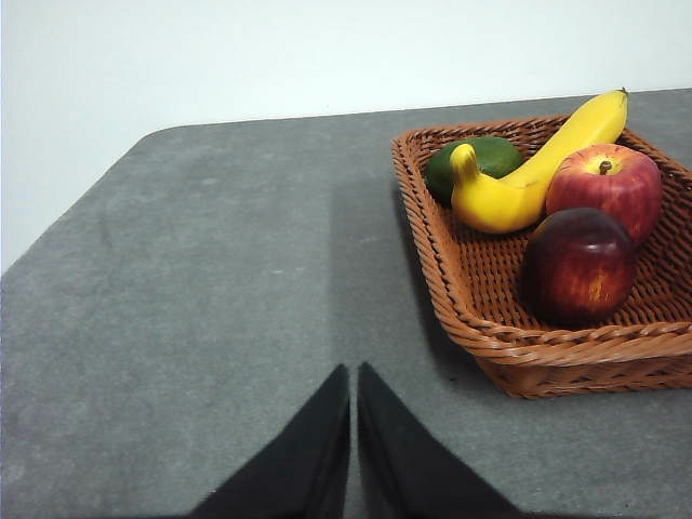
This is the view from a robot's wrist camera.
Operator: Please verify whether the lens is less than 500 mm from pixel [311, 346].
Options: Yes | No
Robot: Yes
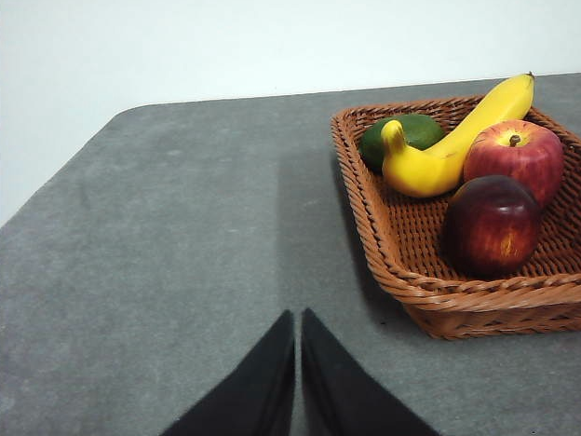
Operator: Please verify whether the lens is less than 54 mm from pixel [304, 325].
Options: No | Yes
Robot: No
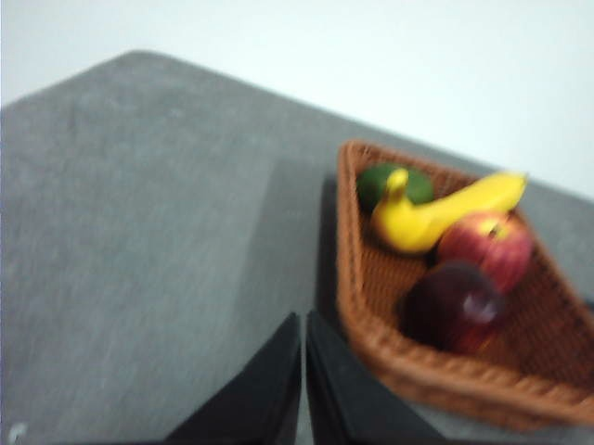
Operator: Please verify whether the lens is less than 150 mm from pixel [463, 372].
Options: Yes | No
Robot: No
